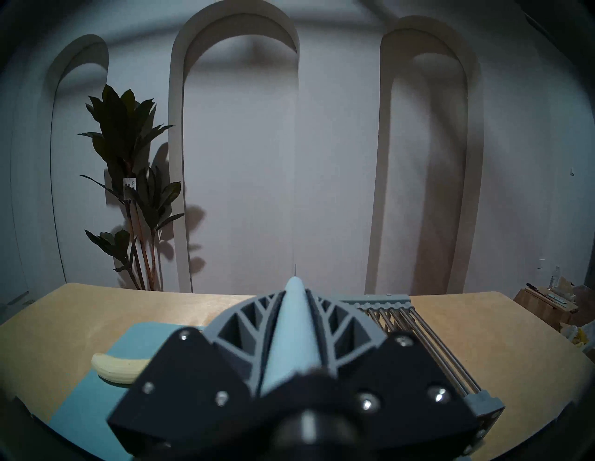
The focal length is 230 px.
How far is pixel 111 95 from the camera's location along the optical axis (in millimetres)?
928

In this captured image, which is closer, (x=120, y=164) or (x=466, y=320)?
(x=466, y=320)

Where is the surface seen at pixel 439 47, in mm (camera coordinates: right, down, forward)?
(1090, -1387, 1381)

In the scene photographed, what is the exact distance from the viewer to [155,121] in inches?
50.58

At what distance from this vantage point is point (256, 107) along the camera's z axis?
1.465 meters

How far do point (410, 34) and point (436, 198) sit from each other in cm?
123.8

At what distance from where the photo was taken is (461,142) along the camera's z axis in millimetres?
1530

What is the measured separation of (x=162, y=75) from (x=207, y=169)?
2.155ft

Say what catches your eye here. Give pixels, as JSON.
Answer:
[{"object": "pale handle", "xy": [294, 325]}]

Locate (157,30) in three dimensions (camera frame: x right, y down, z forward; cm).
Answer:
(-88.0, -129.6, 115.3)

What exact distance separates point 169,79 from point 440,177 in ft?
6.441

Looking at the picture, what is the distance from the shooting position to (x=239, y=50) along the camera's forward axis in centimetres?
137.9

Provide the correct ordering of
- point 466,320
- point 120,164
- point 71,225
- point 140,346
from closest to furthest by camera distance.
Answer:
point 140,346 < point 466,320 < point 120,164 < point 71,225

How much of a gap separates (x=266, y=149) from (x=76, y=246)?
1.802 m

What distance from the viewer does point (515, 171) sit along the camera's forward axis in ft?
4.533

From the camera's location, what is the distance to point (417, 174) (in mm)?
1579

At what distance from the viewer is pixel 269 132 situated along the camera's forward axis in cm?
150.1

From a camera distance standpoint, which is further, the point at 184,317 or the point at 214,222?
the point at 214,222
